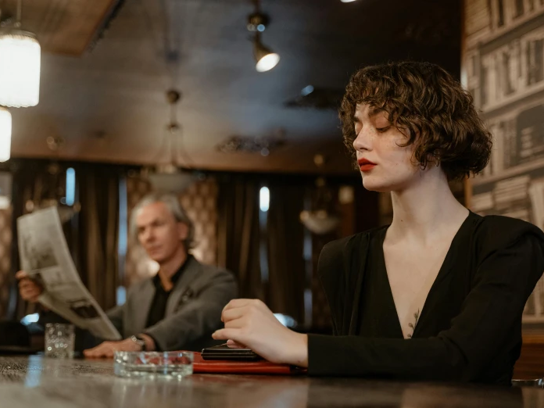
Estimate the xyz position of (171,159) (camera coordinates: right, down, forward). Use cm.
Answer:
(-122, -54, 874)

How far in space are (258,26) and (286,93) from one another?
191cm

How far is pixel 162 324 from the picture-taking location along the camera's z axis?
99.0 inches

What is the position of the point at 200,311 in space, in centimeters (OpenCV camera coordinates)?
(-26, 39, 264)

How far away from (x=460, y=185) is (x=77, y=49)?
175 inches

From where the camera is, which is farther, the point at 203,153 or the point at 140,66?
the point at 203,153

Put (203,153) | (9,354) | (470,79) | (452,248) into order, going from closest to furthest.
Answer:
(452,248)
(9,354)
(470,79)
(203,153)

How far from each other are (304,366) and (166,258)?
204 cm

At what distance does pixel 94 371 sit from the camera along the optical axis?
123 centimetres

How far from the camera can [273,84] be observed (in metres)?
5.91

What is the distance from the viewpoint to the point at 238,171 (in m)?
9.56

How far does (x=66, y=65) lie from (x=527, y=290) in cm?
471

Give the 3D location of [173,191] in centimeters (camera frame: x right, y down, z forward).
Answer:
(-77, -10, 561)

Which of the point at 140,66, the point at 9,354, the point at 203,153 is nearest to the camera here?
the point at 9,354

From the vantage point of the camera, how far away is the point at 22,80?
257 centimetres

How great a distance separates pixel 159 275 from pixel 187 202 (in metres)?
6.53

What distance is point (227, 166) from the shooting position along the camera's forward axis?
9287mm

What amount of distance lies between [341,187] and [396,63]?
8412mm

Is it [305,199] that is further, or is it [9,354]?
[305,199]

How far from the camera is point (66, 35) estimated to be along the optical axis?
333cm

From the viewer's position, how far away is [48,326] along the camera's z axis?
2515 millimetres

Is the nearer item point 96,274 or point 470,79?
point 470,79

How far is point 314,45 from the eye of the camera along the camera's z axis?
498 cm
